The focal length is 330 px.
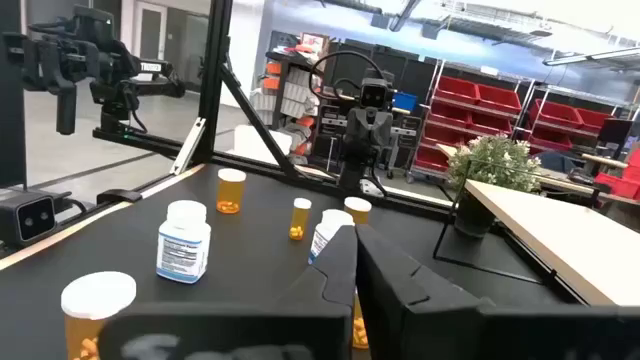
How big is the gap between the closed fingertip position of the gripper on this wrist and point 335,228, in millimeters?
308

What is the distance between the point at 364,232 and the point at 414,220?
0.64m

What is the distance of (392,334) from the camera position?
6.6 centimetres

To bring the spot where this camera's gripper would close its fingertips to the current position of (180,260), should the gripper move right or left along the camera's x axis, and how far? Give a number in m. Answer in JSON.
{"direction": "left", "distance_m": 0.163}

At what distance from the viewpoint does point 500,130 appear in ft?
12.03

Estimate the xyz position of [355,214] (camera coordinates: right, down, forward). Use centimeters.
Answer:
(5.5, 5.4, 52.9)

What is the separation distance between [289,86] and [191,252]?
2.49 m

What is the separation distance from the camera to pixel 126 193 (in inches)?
20.56

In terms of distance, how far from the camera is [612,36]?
12.565 feet

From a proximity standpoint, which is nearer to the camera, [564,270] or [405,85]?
[564,270]

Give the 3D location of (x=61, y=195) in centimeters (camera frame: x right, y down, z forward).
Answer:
(-33.1, 1.8, 40.8)

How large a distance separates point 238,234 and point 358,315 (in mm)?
242

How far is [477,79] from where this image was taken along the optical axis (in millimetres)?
3842

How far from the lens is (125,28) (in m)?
4.61

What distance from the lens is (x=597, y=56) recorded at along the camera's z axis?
3.95 metres

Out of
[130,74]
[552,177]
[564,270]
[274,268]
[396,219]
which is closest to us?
[564,270]

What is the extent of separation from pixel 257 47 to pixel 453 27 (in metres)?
2.66

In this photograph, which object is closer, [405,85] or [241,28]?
[405,85]

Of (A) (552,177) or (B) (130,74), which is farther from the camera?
(A) (552,177)

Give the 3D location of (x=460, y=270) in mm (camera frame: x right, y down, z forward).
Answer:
(228, 147, 530)

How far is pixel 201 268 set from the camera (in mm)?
367

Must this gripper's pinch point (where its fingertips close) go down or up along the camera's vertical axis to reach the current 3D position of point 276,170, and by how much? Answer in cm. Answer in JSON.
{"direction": "up", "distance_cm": 4.4}

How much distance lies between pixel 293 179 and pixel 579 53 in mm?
4836

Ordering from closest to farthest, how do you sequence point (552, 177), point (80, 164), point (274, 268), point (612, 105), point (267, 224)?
1. point (274, 268)
2. point (267, 224)
3. point (552, 177)
4. point (80, 164)
5. point (612, 105)

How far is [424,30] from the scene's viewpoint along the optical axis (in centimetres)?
432.6

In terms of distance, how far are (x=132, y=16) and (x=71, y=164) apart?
3.02 metres

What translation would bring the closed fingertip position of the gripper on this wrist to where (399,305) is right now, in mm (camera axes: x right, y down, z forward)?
(4, 5, -48)
